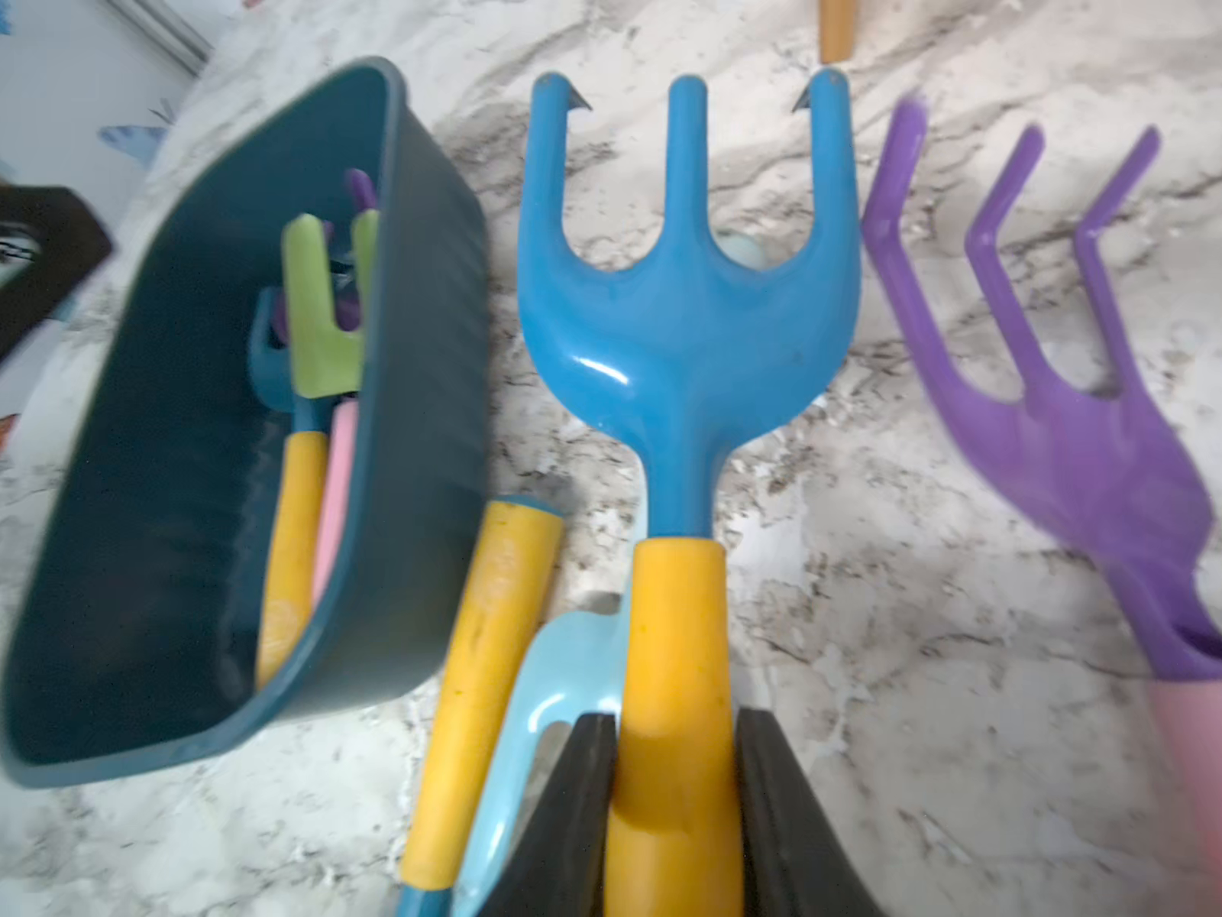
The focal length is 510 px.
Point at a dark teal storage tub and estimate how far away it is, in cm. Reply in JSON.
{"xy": [130, 663], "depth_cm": 19.3}
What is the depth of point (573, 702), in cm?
14.4
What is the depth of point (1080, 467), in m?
0.120
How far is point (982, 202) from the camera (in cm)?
15.7
